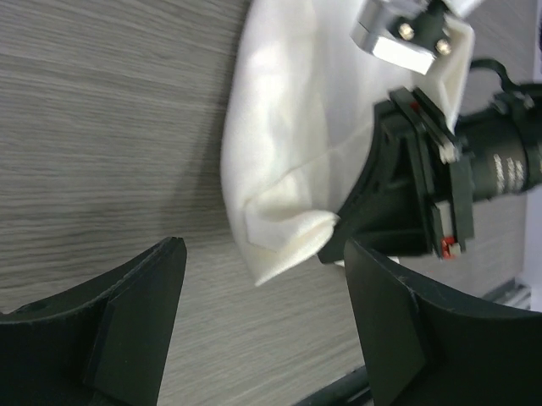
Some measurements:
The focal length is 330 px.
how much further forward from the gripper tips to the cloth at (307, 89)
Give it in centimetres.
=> About 14.2 cm.
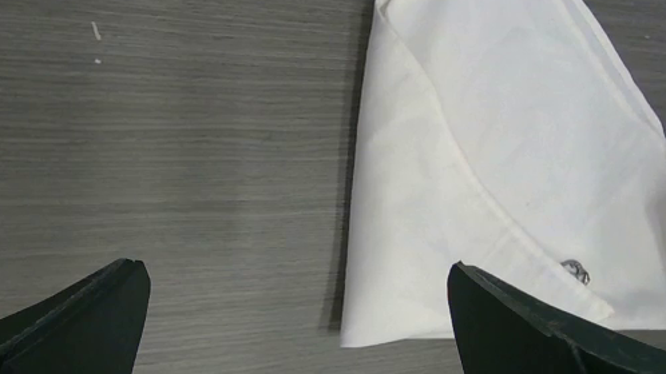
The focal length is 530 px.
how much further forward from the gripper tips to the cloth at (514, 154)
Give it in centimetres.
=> About 20.8 cm.
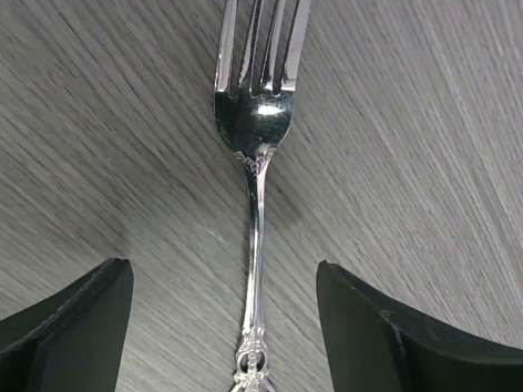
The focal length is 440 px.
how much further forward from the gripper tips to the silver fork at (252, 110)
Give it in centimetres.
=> About 3.8 cm.
